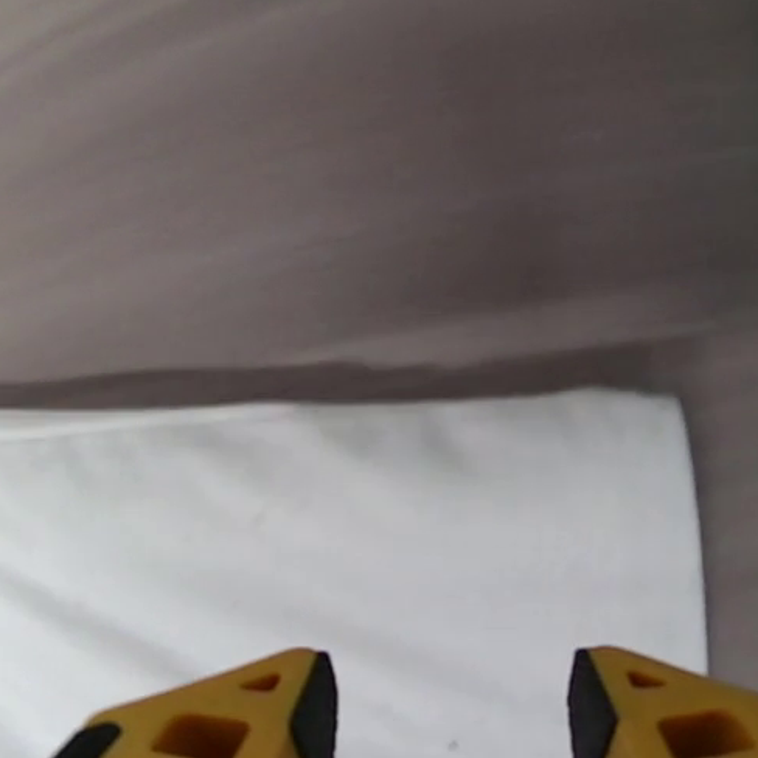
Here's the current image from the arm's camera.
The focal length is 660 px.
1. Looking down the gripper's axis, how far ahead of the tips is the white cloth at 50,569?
The axial distance from the jaws to the white cloth at 50,569 is 58mm.
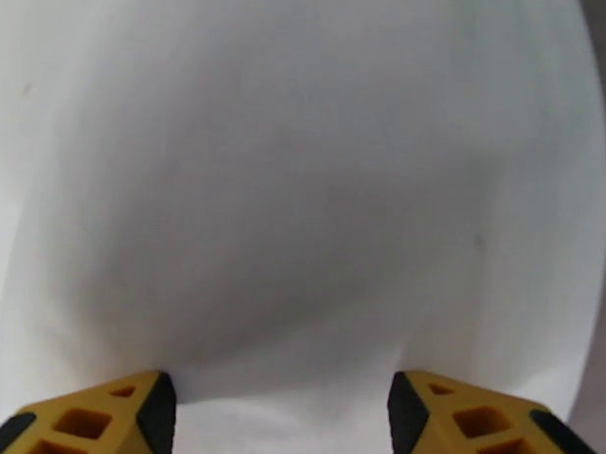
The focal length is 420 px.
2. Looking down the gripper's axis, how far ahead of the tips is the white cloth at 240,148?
The axial distance from the jaws to the white cloth at 240,148 is 29mm.
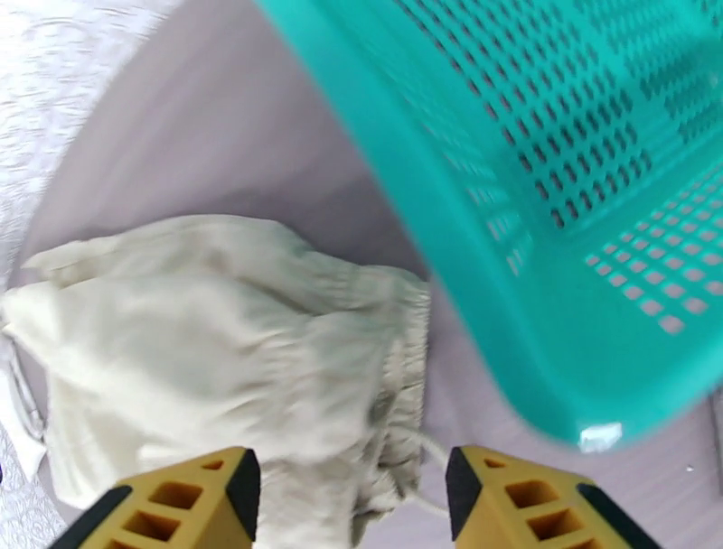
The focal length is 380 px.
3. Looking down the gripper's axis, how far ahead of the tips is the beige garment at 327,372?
The axial distance from the jaws to the beige garment at 327,372 is 63mm.
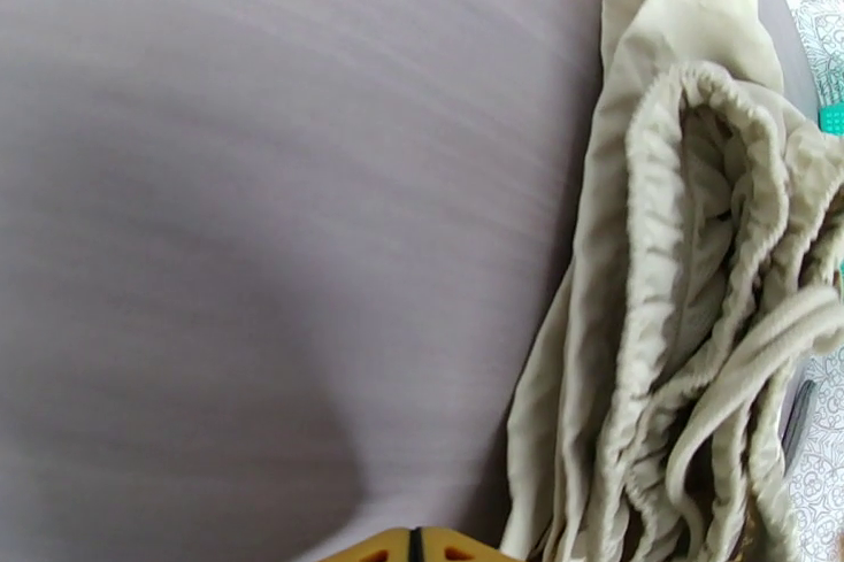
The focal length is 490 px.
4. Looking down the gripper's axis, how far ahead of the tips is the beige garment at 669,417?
The axial distance from the jaws to the beige garment at 669,417 is 36mm.
